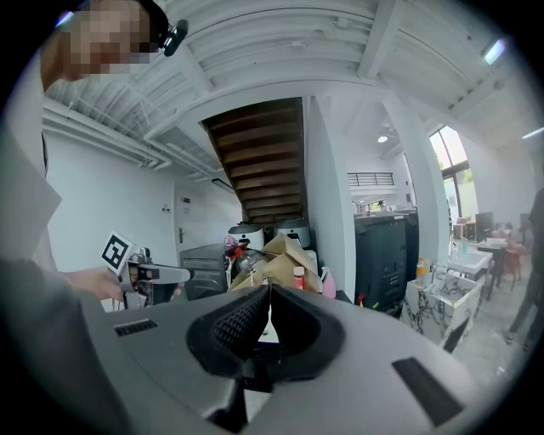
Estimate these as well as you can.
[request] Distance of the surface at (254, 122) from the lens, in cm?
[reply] 145.9 cm from the camera.
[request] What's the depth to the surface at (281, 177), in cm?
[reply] Depth: 216.0 cm.
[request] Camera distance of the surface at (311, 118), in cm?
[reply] 138.5 cm or so.
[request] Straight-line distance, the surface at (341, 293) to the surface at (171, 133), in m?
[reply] Just about 2.732 m.
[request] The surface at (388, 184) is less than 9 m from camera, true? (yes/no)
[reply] Yes.
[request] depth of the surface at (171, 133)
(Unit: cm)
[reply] About 141.1 cm.
